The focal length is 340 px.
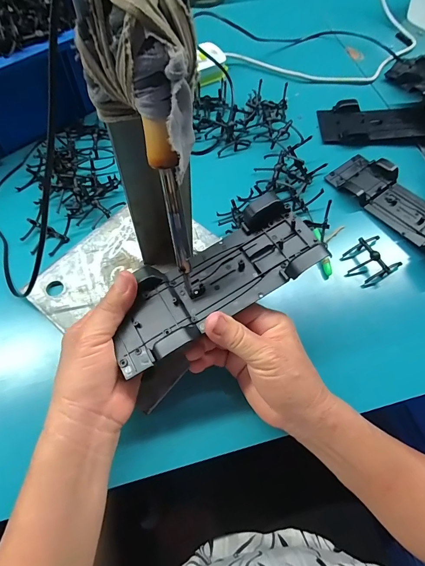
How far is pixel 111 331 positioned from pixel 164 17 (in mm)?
206

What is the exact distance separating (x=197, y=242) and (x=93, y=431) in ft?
0.754

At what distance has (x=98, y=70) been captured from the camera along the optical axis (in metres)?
0.193

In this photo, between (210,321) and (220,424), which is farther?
(220,424)

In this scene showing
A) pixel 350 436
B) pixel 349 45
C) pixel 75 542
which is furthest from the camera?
pixel 349 45

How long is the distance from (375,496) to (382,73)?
617 millimetres

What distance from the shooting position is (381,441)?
0.902 feet

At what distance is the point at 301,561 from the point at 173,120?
0.420m

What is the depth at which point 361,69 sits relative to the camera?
57.1 centimetres

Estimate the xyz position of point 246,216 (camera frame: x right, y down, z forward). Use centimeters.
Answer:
(3.1, -6.0, 30.3)

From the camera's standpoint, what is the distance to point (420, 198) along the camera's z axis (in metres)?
0.438

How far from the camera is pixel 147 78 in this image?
0.605 ft

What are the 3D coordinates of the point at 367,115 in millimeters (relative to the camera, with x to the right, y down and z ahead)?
(232, -252, 506)

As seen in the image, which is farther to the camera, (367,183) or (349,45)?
(349,45)

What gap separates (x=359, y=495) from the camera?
0.294 metres

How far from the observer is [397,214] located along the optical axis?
423 mm

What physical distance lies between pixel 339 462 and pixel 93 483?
7.73 inches

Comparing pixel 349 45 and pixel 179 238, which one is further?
pixel 349 45

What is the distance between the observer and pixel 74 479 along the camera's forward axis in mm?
240

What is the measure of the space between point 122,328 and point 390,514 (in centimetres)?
27.3

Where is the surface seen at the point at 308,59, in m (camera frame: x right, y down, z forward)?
(0.173, -0.404, 0.609)

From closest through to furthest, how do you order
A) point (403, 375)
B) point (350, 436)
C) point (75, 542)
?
point (75, 542)
point (350, 436)
point (403, 375)

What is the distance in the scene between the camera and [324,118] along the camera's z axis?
50.7cm
